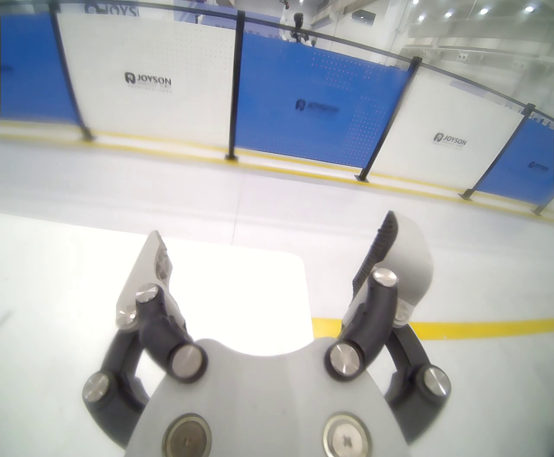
[INFO] true distance the spot at pixel (65,17) to the spot at pixel (300,210): 227 cm
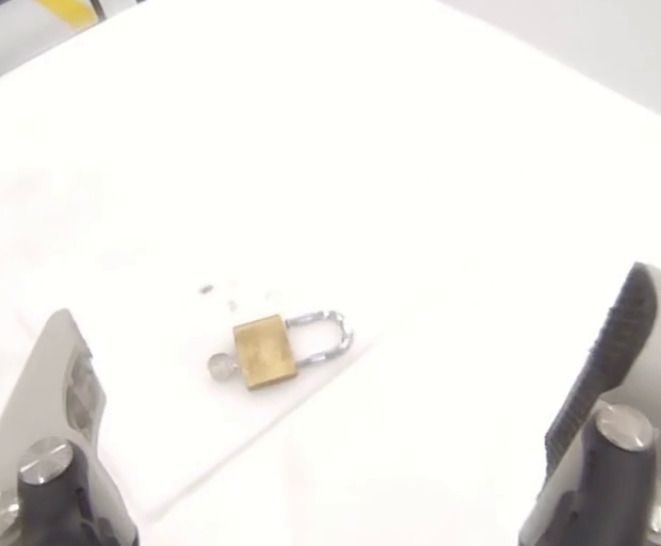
[INFO] true distance the spot at pixel (174,318) to the spot at pixel (32,31): 171 cm
